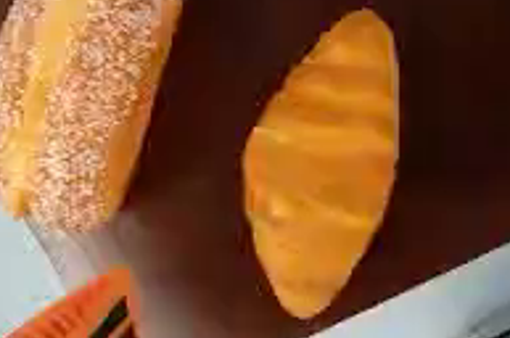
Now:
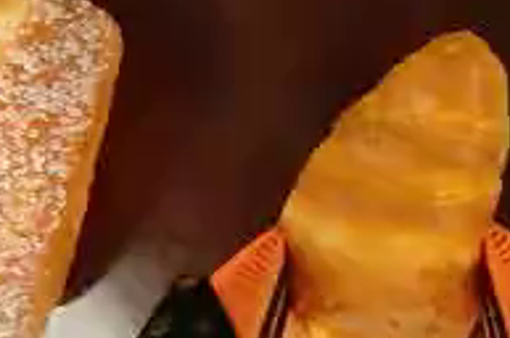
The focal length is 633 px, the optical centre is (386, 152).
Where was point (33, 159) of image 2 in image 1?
[118, 58]
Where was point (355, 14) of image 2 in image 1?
out of view
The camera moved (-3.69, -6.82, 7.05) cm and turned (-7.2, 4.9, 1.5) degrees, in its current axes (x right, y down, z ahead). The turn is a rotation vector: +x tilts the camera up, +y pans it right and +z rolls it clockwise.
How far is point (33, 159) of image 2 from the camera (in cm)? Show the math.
Same point in image 1: (118, 58)
Lens distortion: small
With the camera's turn undone = (118, 58) rotated by (7.2, -4.9, -1.5) degrees = (39, -23)
Parallax in y = -23 - 159 = -182 px
Pixels from centre = -23 - 152 = -175 px
Depth = (focal length * move down - pixels from centre * move ahead) / parallax = (633 * (-6.82) - (-175) * 7.05) / (-182) = (-4317.06 - (-1233.75)) / (-182) = -3083.31 / (-182) = 16.9 cm
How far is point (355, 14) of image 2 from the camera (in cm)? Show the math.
Same point in image 1: out of view, so can't triangulate
Estimated depth ≈ 20.4 cm
